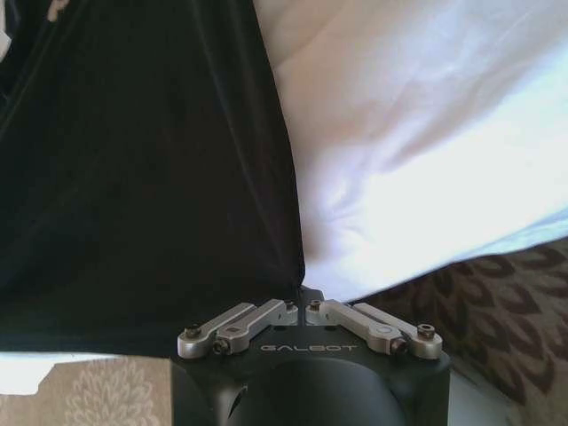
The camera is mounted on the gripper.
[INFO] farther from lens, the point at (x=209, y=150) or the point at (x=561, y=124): The point at (x=209, y=150)
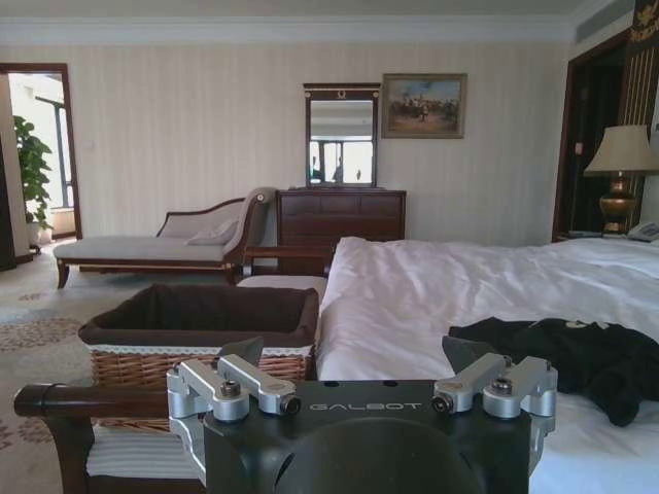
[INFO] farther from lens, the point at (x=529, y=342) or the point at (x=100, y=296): The point at (x=100, y=296)
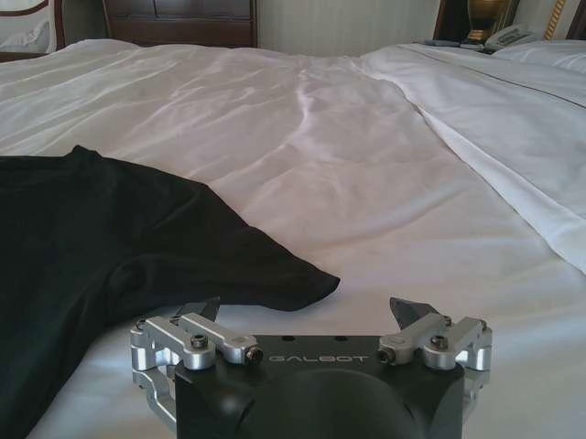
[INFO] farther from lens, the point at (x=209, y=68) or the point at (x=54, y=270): The point at (x=209, y=68)
